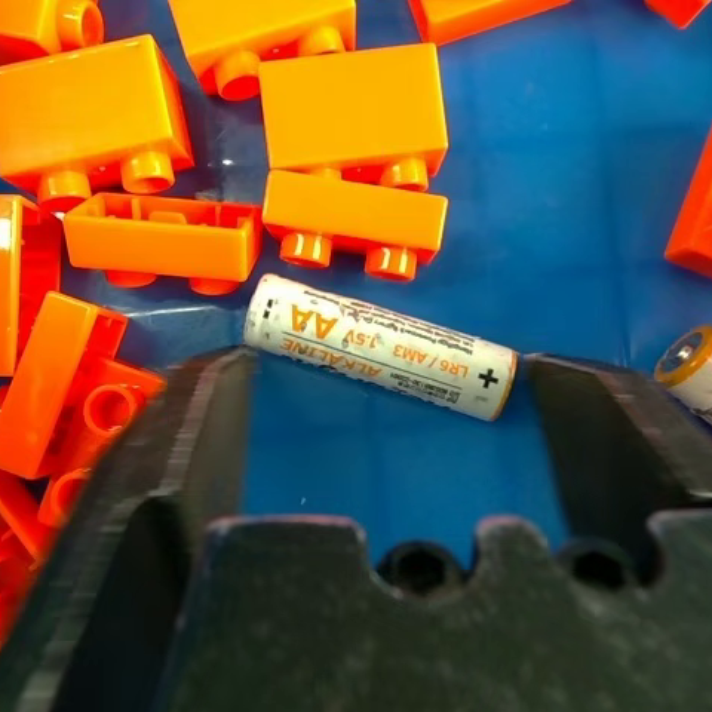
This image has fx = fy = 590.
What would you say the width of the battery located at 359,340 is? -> 13 mm
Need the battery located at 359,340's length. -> 45 mm
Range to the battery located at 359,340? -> 97 mm
